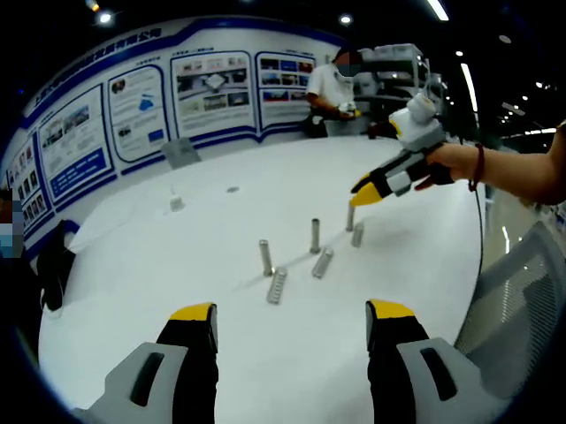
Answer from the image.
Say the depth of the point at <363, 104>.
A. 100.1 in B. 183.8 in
A.

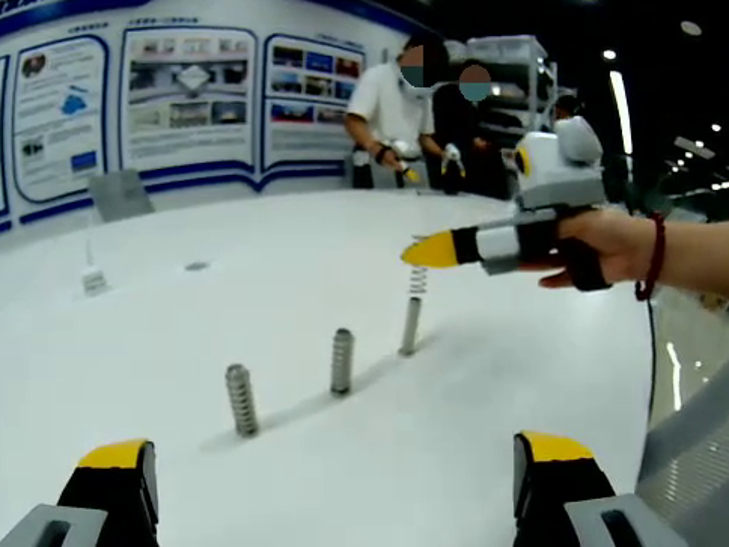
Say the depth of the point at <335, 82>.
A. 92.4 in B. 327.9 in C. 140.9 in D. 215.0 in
A.

